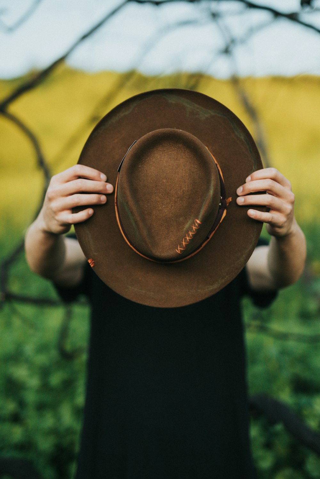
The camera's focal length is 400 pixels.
**Question:** Please report the distance between the lens and the hat crown located at (x=168, y=194).
**Answer:** Around 613 millimetres

**Question:** Please report the distance between the lens and the brown felt hat located at (x=171, y=198).
**Answer:** Around 614 millimetres

**Question:** Please report the distance between the lens and pixel (x=105, y=251).
**Answer:** Around 674 millimetres

**Question:** Please report the distance between the lens and pixel (x=230, y=157).
**Answer:** Around 661 millimetres

**Question:** Please report the distance between the lens and pixel (x=166, y=174).
**Answer:** Around 613 millimetres

**Question:** Please report the distance between the lens and pixel (x=192, y=312).
**Answer:** Around 809 millimetres

**Question:** How far is the hat crown located at (x=168, y=194) to the brown felt hat located at (x=171, y=198)?
**Answer:** Around 7 millimetres

**Question:** Can you measure pixel (x=166, y=174) to pixel (x=105, y=251)?
**Answer:** Around 169 millimetres

